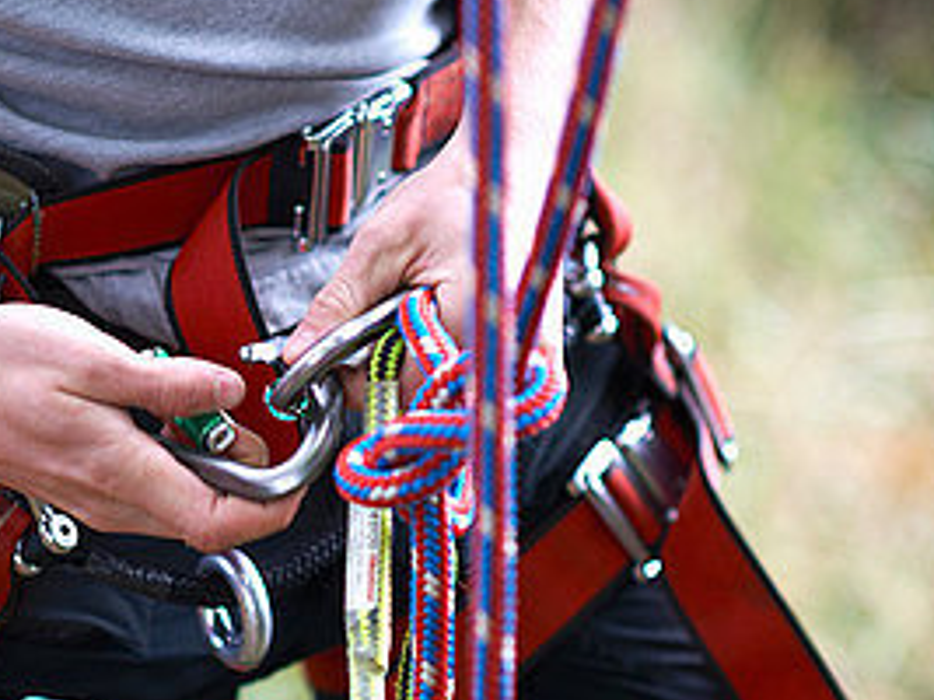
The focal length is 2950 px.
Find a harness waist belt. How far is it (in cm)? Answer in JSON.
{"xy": [19, 225], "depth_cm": 128.6}
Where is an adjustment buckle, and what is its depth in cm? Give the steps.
Position in the image: (638, 491)
Opposite edges: (627, 421), (645, 579)
Size in the image = √((645 − 627)² + (579 − 421)²) = 159 px
Physical size ≈ 7.5 cm
Distance = focal length × physical size / size in the image = 2950 × 7.5 / 159 = 139.2 cm
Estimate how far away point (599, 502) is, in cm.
138.3
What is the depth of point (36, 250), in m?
1.299
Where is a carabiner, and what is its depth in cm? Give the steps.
Position in the image: (302, 407)
Opposite edges: (229, 491), (400, 295)
Size in the image = √((400 − 229)² + (491 − 295)²) = 260 px
Physical size ≈ 10.6 cm
Distance = focal length × physical size / size in the image = 2950 × 10.6 / 260 = 120.3 cm
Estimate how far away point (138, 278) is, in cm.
132.1
